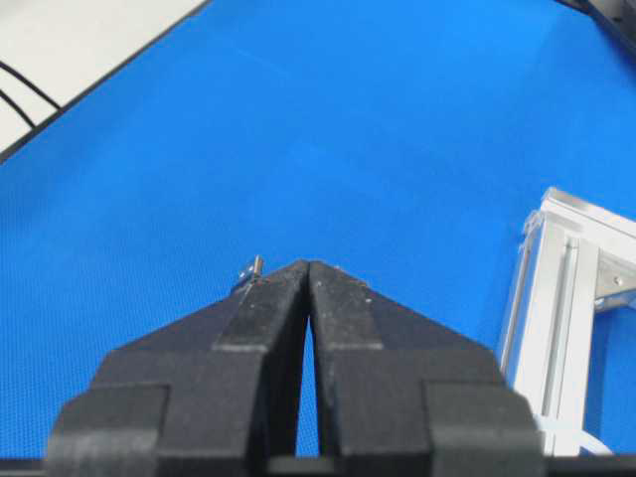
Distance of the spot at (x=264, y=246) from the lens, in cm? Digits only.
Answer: 29.8
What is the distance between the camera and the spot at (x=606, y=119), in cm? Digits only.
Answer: 44.4
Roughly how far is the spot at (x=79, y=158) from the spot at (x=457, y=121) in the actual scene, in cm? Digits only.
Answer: 22.6
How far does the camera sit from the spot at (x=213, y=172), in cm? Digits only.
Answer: 33.0
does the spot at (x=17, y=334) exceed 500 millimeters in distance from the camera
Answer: no
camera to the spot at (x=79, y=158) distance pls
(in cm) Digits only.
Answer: 32.0
